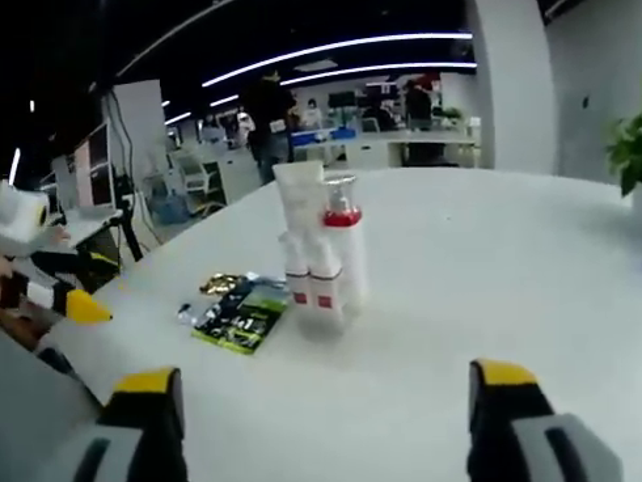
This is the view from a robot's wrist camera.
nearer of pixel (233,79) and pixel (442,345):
pixel (442,345)
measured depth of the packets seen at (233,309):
1.2 feet
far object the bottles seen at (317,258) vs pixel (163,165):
pixel (163,165)
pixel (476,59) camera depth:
6.8 feet
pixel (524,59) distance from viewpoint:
5.1 feet
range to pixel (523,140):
6.3 feet
